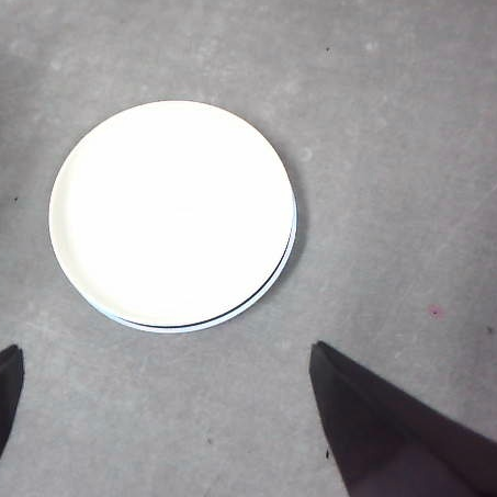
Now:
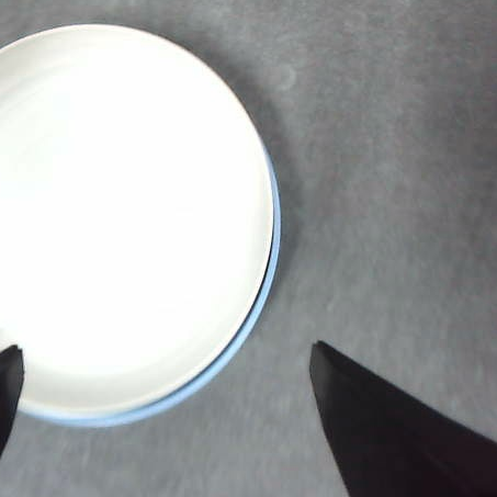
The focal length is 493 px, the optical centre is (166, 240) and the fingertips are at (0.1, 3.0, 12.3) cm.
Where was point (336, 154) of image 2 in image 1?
[333, 201]
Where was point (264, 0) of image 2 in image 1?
[296, 111]
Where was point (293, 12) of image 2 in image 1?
[314, 119]
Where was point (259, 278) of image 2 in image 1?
[275, 264]
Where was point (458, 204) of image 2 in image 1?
[407, 238]
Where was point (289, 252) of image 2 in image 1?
[297, 254]
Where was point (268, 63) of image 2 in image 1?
[295, 145]
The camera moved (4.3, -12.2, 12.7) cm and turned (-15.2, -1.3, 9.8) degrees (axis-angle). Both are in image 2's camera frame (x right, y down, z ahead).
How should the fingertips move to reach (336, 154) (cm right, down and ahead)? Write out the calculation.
Match in image 1: (333, 201)
Lens distortion: small
Without the rotation = (333, 201) rotated by (15.2, 1.3, -9.8) degrees = (336, 31)
Parallax in y = 31 - 154 = -123 px
Pixels from centre = 31 - 240 = -209 px
Depth = (focal length * move down - pixels from centre * move ahead) / parallax = (493 * (-12.2) - (-209) * 12.7) / (-123) = (-6014.6 - (-2654.3)) / (-123) = -3360.3 / (-123) = 27.3 cm
Right of the camera = (x - centre x) * depth / focal length = (336 - 166) * 27.3 / 493 = 9.4 cm
Down from the camera = (y - centre y) * depth / focal length = (154 - 240) * 27.3 / 493 = -4.8 cm
From the fingertips = (right, down, depth) - fingertips = (9.4, -4.8, 27.3) - (0.1, 3.0, 12.3) = (9.3, -7.8, 15.0) cm
Is that point where the fingertips would close? no
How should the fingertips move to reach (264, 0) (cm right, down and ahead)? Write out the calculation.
Match in image 1: (296, 111)
Lens distortion: small
Without the rotation = (296, 111) rotated by (15.2, 1.3, -9.8) degrees = (286, -69)
Parallax in y = -69 - 0 = -69 px
Pixels from centre = -69 - 240 = -309 px
Depth = (focal length * move down - pixels from centre * move ahead) / parallax = (493 * (-12.2) - (-309) * 12.7) / (-69) = (-6014.6 - (-3924.3)) / (-69) = -2090.3 / (-69) = 30.3 cm
Right of the camera = (x - centre x) * depth / focal length = (264 - 166) * 30.3 / 493 = 6.0 cm
Down from the camera = (y - centre y) * depth / focal length = (0 - 240) * 30.3 / 493 = -14.8 cm
From the fingertips = (right, down, depth) - fingertips = (6.0, -14.8, 30.3) - (0.1, 3.0, 12.3) = (5.9, -17.8, 18.0) cm
Is that point where the fingertips would close? no
